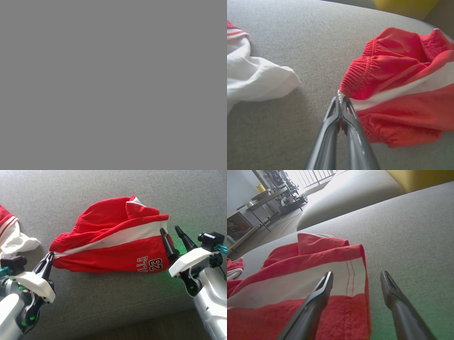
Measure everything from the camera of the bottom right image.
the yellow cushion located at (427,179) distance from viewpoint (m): 0.348
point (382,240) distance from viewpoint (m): 0.190
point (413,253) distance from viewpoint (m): 0.146
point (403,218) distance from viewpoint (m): 0.210
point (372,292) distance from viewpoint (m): 0.134
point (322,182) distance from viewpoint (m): 3.121
